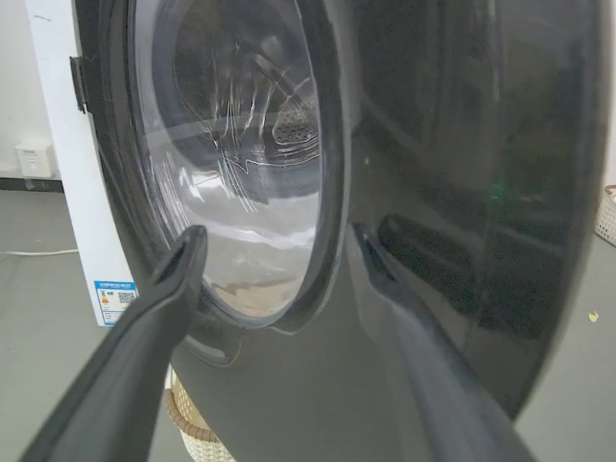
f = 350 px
the spot at pixel column 589, row 360 camera depth (cm) = 77.4
camera depth of the spot at pixel column 62, row 44 (cm) = 37.6
the spot at pixel column 5, row 449 distance from the spot at pixel column 613, row 442 (cm) = 98.1
less depth (the spot at pixel column 613, row 442 vs the spot at pixel column 30, row 283) = spot at pixel column 613, row 442
the spot at pixel column 591, row 370-the spot at pixel column 100, row 265 closer to camera = spot at pixel column 100, row 265
